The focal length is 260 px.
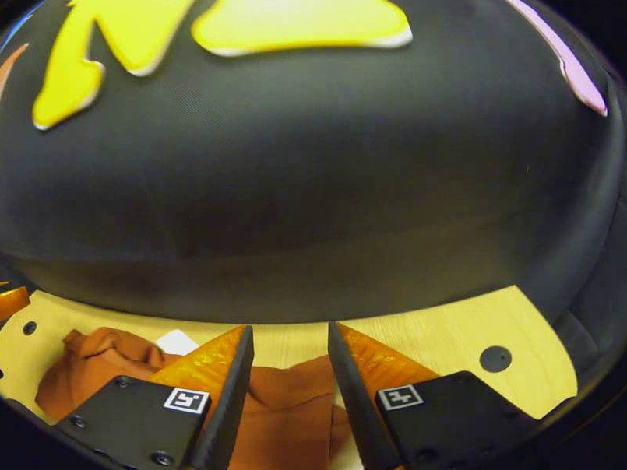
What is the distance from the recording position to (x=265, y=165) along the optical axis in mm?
164

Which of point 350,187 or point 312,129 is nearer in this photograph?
point 312,129

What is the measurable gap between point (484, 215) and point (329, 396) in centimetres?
27.1

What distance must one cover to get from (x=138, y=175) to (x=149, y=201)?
0.03m

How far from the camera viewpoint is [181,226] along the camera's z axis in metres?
0.19

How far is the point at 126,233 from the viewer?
188 millimetres

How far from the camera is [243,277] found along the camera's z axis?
0.24m

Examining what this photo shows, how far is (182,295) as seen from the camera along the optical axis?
0.845ft

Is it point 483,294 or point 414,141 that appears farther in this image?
point 483,294

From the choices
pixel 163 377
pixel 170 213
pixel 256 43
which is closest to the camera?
pixel 163 377

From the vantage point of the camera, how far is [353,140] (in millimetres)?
159

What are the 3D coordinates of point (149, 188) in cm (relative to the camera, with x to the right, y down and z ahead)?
(-13.0, -4.1, 16.3)

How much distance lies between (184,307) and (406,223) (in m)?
0.28

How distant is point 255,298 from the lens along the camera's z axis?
0.27 metres

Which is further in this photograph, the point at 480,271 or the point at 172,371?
the point at 480,271

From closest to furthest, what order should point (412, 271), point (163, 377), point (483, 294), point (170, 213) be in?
1. point (163, 377)
2. point (170, 213)
3. point (412, 271)
4. point (483, 294)

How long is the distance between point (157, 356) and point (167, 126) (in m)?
0.33

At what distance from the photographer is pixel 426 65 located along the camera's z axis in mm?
127

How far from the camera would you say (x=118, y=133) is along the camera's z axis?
13.3 cm

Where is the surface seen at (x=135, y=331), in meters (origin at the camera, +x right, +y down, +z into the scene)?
(-0.277, 0.181, 0.293)

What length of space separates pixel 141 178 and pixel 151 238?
0.223 ft

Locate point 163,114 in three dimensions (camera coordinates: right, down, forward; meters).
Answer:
(-0.105, -0.097, 0.133)

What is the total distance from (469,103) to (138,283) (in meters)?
0.40
